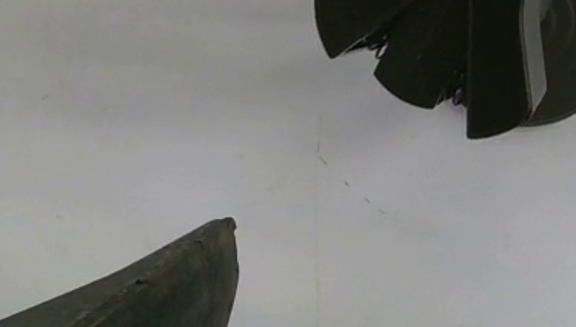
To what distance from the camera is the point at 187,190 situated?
0.43 meters

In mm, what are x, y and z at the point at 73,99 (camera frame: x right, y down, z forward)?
(-130, -40, 453)

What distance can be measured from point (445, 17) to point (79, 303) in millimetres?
88

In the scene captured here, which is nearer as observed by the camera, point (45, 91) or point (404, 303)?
point (404, 303)

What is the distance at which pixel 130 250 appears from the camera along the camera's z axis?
0.45 metres

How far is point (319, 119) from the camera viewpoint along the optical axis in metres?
0.39

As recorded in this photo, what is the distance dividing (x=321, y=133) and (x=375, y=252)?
3.01 inches

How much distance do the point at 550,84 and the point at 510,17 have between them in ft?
0.73

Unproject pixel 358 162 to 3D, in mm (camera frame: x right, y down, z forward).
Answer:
(42, 0, 387)

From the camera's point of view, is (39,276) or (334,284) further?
(39,276)

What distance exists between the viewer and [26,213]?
0.48 meters

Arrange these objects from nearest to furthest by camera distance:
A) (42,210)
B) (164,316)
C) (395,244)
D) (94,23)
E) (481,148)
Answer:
(164,316)
(481,148)
(395,244)
(94,23)
(42,210)

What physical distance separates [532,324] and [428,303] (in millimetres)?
61

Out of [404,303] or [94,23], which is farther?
[94,23]

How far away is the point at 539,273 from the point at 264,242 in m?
0.17

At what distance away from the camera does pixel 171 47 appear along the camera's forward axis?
1.388 ft

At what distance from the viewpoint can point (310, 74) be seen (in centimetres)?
39.2

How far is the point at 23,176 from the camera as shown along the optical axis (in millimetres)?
473

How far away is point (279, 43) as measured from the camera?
0.40 metres

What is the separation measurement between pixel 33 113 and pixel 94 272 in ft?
0.35

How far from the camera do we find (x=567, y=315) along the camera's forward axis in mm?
351

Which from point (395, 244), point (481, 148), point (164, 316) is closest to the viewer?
point (164, 316)

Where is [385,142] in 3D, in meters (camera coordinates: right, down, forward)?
(0.057, -0.012, 0.380)
